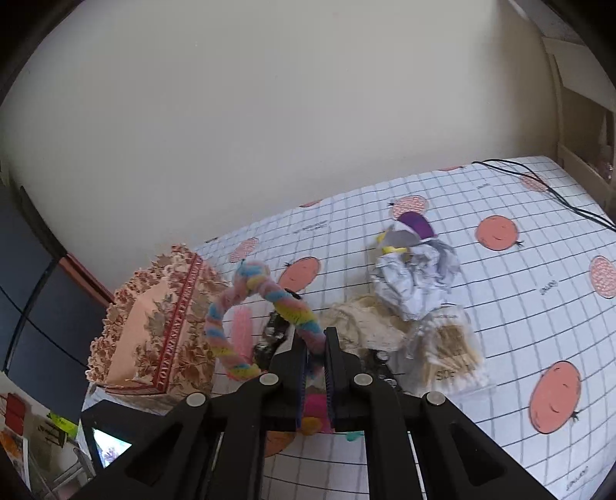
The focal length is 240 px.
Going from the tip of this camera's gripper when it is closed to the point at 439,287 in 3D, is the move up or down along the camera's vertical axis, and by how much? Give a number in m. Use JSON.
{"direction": "up", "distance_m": 0.023}

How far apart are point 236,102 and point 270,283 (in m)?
0.459

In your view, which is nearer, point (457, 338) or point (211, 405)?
point (211, 405)

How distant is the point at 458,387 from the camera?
0.148 meters

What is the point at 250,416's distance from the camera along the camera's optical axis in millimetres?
58

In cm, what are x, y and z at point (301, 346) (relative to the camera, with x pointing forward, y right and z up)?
(10.4, -0.5, -3.4)

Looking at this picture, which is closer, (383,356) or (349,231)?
(383,356)

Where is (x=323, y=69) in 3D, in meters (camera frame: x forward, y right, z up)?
(0.317, 0.021, 0.369)

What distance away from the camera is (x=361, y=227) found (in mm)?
361

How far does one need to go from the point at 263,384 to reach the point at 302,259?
30.3 centimetres

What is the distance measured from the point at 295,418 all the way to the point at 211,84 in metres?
0.556

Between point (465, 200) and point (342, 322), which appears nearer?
point (342, 322)

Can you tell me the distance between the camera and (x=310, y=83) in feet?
1.124

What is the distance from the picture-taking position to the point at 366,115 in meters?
0.377

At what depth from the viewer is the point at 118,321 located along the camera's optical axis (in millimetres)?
347

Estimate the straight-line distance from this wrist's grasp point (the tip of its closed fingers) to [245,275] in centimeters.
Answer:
5.0

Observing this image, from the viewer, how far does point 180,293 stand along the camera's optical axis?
0.289m

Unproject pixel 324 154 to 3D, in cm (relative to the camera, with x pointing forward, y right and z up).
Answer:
(45.3, 2.6, 24.1)

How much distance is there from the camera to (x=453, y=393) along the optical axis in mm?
150

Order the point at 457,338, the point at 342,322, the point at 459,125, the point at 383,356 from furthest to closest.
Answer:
the point at 459,125
the point at 342,322
the point at 383,356
the point at 457,338

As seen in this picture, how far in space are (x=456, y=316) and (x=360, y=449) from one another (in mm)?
144

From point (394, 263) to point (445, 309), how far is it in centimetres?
6.2

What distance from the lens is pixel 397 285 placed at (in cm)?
17.1

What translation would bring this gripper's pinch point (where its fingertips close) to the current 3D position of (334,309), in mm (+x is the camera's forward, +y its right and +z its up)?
(106, 22, -3)

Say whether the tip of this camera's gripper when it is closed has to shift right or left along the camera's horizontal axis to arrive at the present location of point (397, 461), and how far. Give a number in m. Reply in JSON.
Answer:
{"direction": "right", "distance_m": 0.019}

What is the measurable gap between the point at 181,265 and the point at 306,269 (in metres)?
0.187

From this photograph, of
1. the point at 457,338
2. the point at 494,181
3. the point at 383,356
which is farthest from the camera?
the point at 494,181
